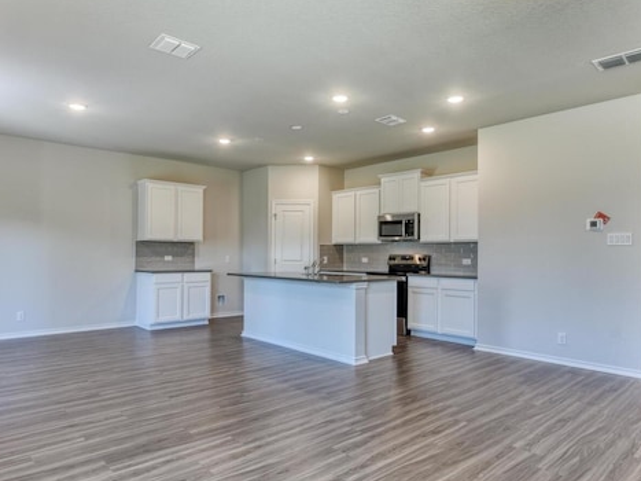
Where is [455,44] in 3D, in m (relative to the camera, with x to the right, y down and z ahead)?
(1.01, -1.47, 3.34)

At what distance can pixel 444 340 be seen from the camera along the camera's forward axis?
603cm

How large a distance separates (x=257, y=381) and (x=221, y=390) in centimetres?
38

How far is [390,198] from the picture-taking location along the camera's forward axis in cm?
710

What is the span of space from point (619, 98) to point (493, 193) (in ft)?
5.21

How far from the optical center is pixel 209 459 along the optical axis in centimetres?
264

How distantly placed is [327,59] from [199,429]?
2955mm

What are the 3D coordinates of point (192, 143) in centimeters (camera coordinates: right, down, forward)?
(-186, -141, 677)

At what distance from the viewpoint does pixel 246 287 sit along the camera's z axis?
6.48m

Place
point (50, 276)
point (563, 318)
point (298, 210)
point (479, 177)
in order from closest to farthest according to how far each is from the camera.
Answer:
point (563, 318)
point (479, 177)
point (50, 276)
point (298, 210)

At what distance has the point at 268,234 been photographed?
26.9 feet

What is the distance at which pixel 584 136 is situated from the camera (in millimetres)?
4569

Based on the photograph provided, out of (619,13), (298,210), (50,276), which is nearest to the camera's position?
(619,13)

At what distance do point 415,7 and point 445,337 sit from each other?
4.38 metres

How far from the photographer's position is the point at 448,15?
115 inches

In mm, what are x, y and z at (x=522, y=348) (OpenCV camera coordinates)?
(2333, 1246, 4996)

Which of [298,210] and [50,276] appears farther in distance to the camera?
[298,210]

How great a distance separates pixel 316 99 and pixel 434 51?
153 cm

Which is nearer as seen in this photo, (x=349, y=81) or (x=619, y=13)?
(x=619, y=13)

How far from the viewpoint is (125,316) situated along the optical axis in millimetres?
7435

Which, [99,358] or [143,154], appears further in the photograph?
[143,154]

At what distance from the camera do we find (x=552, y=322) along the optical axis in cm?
474

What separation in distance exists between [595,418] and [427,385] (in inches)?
53.1
